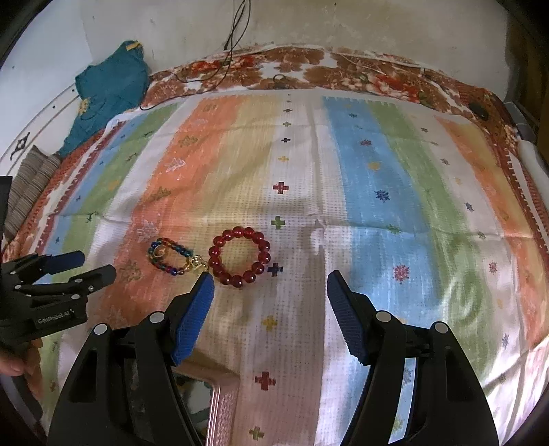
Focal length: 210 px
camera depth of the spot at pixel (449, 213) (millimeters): 241
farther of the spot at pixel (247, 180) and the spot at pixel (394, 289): spot at pixel (247, 180)
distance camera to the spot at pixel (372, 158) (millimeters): 310
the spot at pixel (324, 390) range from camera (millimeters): 138
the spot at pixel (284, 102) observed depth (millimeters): 441
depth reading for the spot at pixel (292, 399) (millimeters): 140
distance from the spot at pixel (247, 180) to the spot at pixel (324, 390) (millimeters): 273
